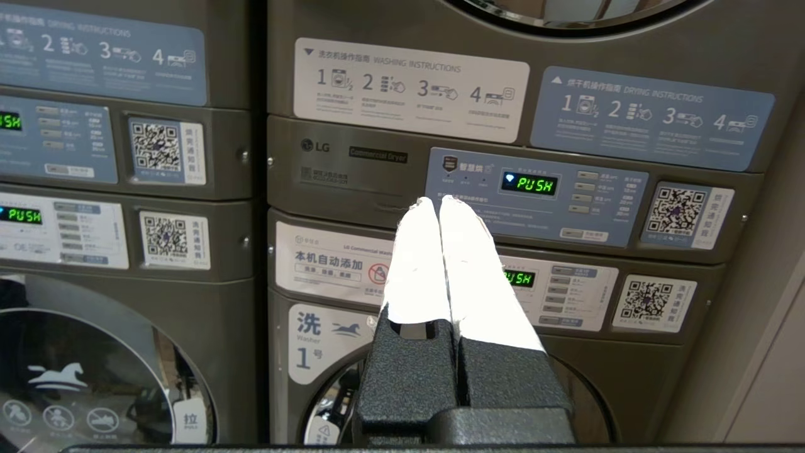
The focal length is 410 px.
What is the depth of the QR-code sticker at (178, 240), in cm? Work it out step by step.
True size ≈ 9.7 cm
Opposite edges: (142, 237), (208, 243)
Size in pixels = √((208 − 142)² + (243 − 237)²) = 66 px
Distance = focal length × true size / size in pixels = 410 × 9.7 / 66 = 60.3 cm
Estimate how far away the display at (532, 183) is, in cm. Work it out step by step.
True size ≈ 7.0 cm
Opposite edges: (502, 180), (557, 186)
Size in pixels = √((557 − 502)² + (186 − 180)²) = 55 px
Distance = focal length × true size / size in pixels = 410 × 7.0 / 55 = 52.2 cm
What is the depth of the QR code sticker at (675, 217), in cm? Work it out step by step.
True size ≈ 6.3 cm
Opposite edges: (674, 234), (679, 188)
Size in pixels = √((679 − 674)² + (234 − 188)²) = 46 px
Distance = focal length × true size / size in pixels = 410 × 6.3 / 46 = 56.2 cm
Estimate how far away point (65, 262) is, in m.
0.616
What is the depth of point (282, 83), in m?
0.525
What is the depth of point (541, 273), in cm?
57.1
